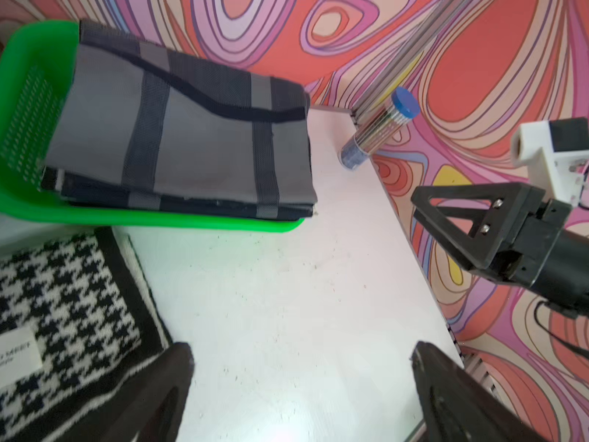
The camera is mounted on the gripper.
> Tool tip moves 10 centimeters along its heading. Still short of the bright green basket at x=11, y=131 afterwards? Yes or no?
yes
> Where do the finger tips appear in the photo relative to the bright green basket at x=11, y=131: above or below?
below
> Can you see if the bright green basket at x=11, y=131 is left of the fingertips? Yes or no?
yes
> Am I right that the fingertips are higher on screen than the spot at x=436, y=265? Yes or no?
no
